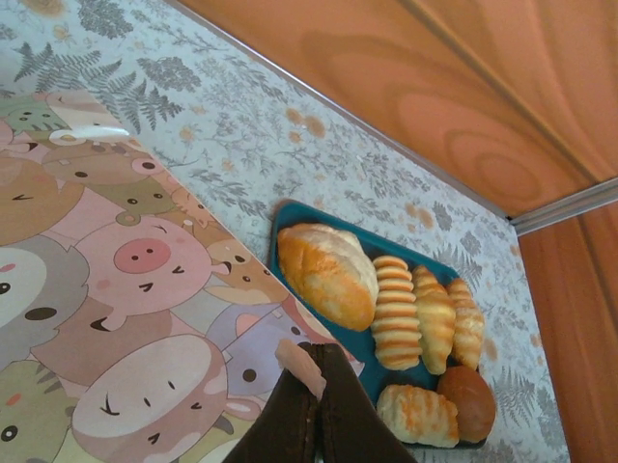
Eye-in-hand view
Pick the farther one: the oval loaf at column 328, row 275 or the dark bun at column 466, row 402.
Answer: The dark bun is farther.
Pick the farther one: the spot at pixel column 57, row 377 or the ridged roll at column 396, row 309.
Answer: The ridged roll at column 396, row 309 is farther.
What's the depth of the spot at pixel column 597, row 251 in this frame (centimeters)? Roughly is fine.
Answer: It's roughly 80 centimeters from the lens.
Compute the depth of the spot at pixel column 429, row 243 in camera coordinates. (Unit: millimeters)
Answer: The camera is 653 millimeters from the spot at pixel column 429, row 243.
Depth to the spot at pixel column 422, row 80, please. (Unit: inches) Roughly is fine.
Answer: Depth: 25 inches.
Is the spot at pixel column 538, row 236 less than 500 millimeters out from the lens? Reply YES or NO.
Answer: NO
